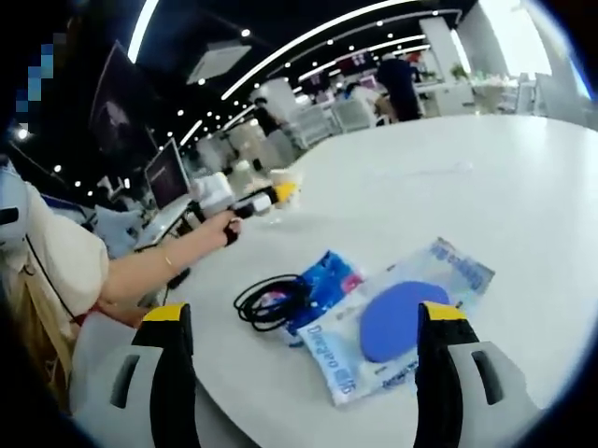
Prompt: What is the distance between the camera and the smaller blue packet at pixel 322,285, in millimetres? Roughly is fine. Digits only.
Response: 251

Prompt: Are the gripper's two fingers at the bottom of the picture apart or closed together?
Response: apart

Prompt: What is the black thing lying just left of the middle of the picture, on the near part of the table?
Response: a coiled black cable

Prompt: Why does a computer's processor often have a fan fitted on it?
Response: The fan carries away heat so the processor doesn't get too hot.

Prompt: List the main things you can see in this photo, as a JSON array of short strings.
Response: ["white table", "blue disc", "white and blue packet", "smaller blue packet", "coiled black cable", "gripper fingers with yellow tips", "person's arm", "handheld device with a yellow tip", "monitor", "ceiling lights", "people in the background"]

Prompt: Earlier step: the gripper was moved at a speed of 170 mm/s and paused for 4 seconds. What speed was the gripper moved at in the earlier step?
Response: 170 mm/s

